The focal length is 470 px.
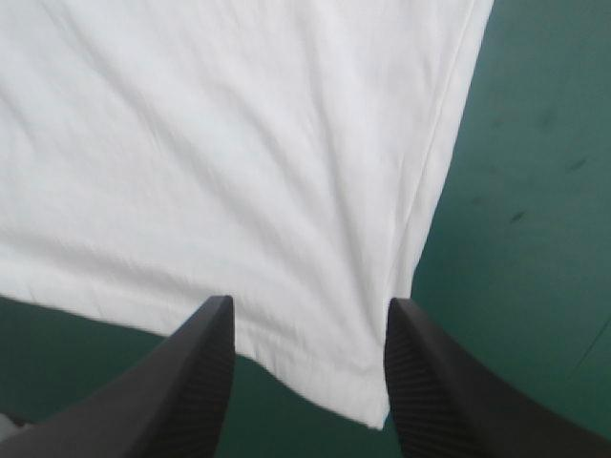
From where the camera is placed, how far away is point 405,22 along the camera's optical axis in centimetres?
20.8

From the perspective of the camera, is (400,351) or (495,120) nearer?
(400,351)

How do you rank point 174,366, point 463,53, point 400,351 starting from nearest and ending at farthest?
point 174,366 → point 400,351 → point 463,53

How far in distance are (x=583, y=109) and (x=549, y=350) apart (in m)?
0.111

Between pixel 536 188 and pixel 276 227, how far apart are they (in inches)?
4.82

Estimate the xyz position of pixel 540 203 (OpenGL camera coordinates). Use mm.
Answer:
(107, 1, -215)

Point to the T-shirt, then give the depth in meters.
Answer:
[240, 143], 0.237 meters

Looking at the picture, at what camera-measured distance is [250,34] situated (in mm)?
226

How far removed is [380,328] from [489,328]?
0.051 m

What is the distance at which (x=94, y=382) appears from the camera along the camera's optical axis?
0.895 ft

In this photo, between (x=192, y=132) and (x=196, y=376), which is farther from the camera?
(x=192, y=132)

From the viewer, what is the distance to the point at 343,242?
9.04 inches

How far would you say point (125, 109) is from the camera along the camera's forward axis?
24.7 centimetres

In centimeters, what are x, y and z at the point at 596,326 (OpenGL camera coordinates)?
(13.3, -5.5, -21.6)

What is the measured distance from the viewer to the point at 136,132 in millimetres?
248

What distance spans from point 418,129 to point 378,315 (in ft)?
0.300

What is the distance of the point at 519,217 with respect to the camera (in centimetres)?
21.7

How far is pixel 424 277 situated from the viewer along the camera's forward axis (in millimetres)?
230
